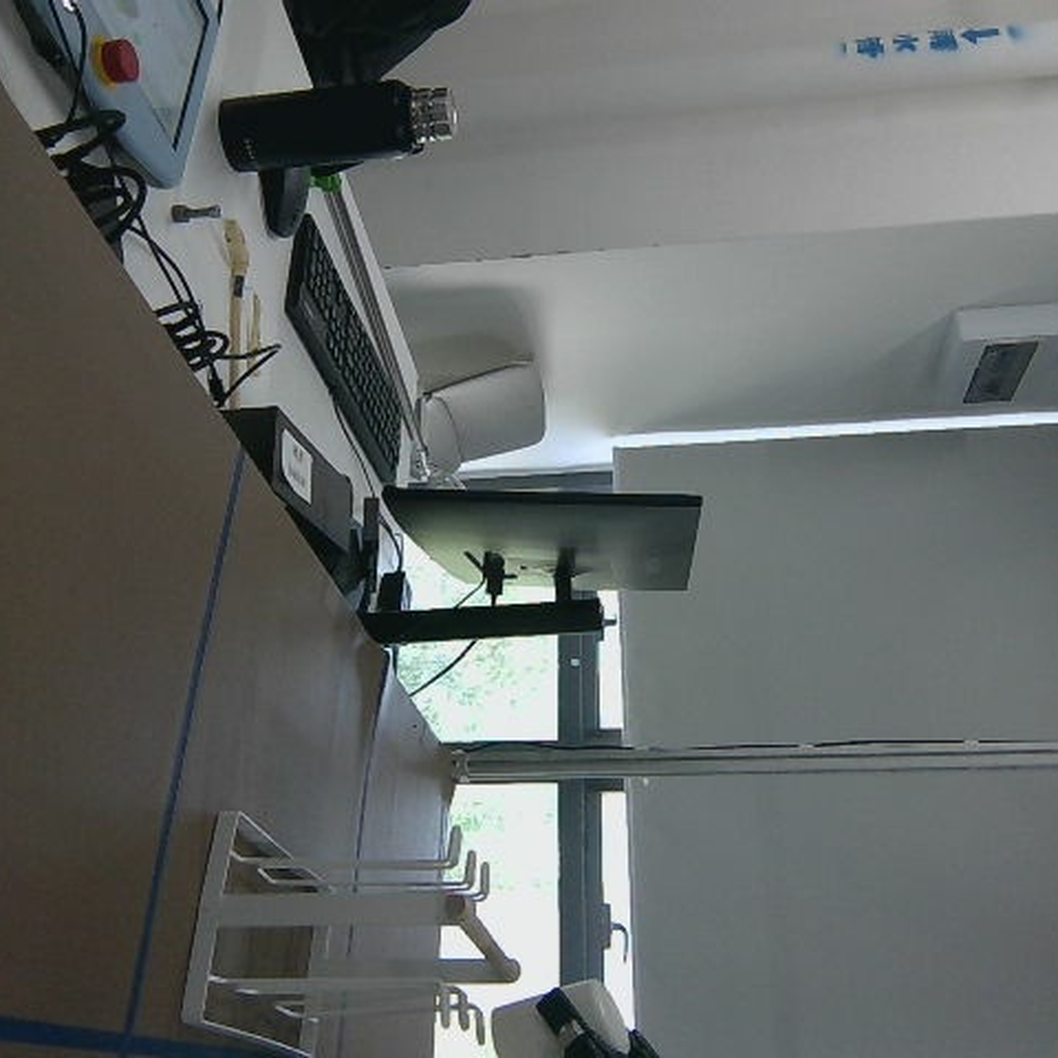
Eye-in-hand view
Question: Is the dark flask closer to the right or left edge of the photo?
Answer: left

Question: Taking max over x of the image's centre point and the dark flask, which would be picked, the object or the centre?
Answer: the centre

Question: In a list sorted by increasing x-coordinate, would an object exactly at the image centre come after or before the mouse?
Answer: after

